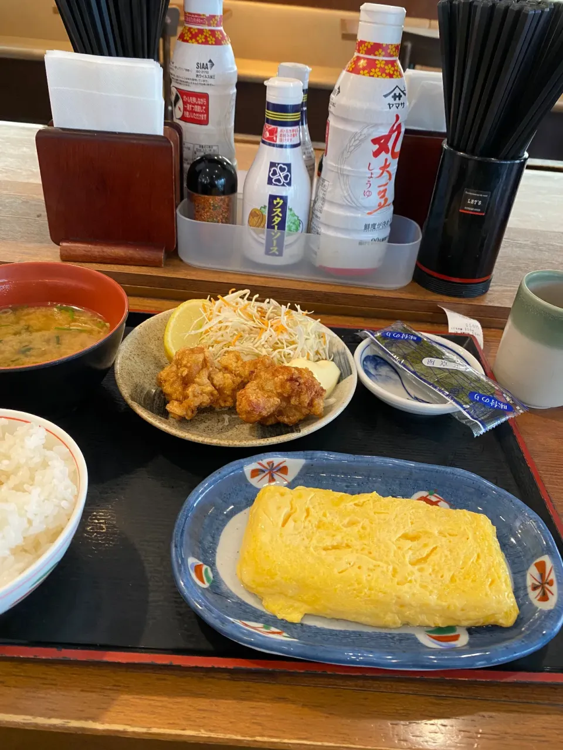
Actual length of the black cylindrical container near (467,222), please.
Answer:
112 millimetres
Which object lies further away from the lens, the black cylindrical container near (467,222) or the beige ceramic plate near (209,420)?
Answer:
the black cylindrical container
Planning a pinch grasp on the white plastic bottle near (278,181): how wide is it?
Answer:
52 millimetres
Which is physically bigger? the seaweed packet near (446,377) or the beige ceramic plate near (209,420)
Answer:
the beige ceramic plate
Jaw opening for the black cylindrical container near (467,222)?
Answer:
62 millimetres
